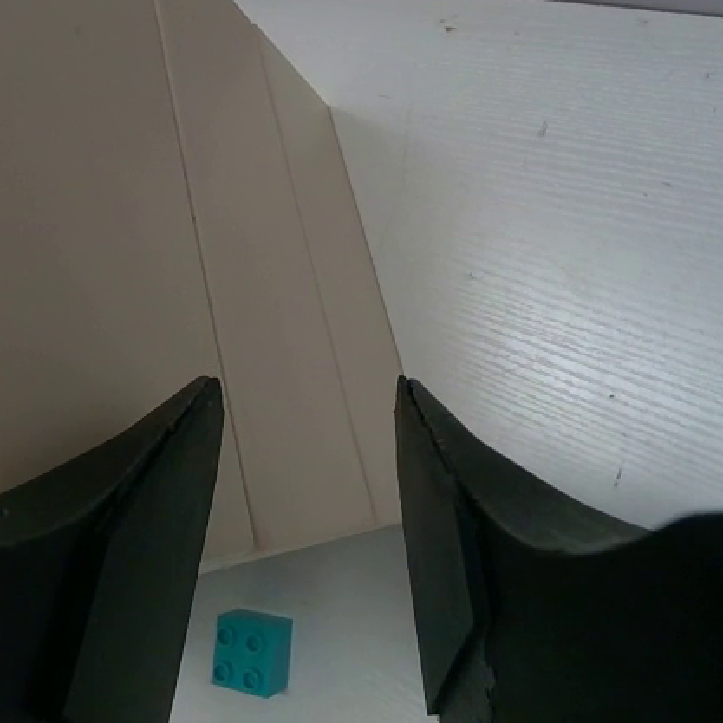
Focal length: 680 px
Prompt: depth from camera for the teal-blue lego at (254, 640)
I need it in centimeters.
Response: Approximately 31.8 centimeters.

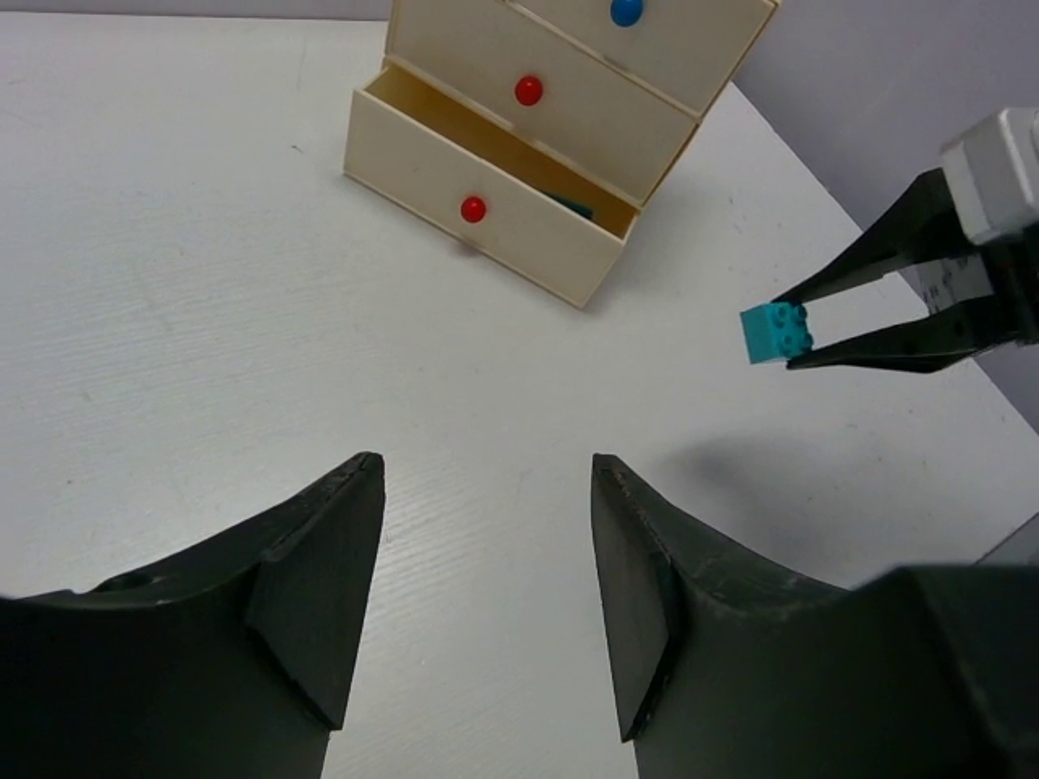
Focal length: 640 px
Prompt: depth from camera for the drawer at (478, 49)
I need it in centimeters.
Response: Approximately 44.2 centimeters.

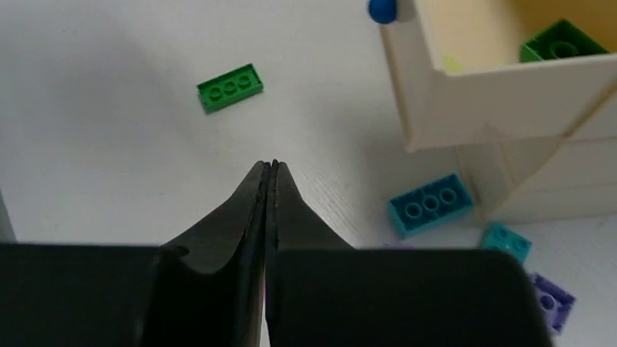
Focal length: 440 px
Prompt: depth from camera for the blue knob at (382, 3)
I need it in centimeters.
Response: Approximately 23.2 centimeters.

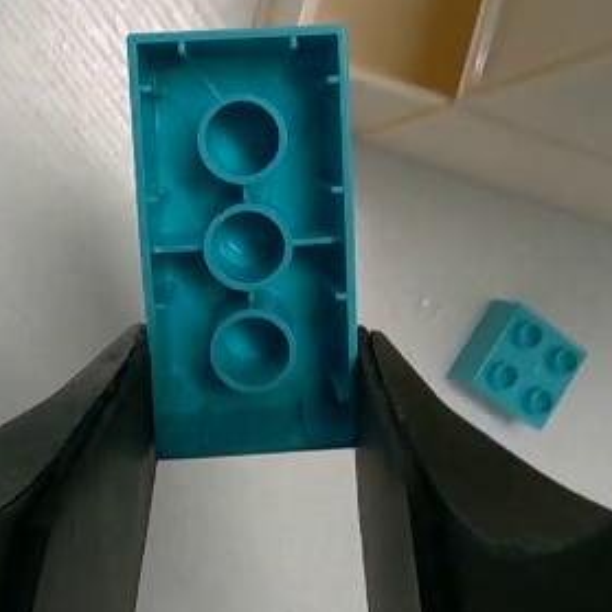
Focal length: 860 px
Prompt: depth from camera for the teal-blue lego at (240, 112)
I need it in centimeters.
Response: Approximately 12.7 centimeters.

